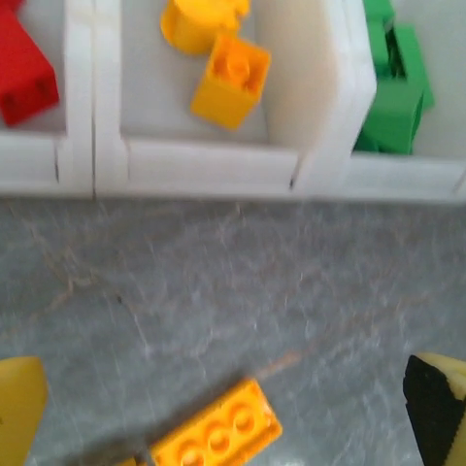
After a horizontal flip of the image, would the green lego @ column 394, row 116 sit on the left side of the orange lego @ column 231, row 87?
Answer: yes
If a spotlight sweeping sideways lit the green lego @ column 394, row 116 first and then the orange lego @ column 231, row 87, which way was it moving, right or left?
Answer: left
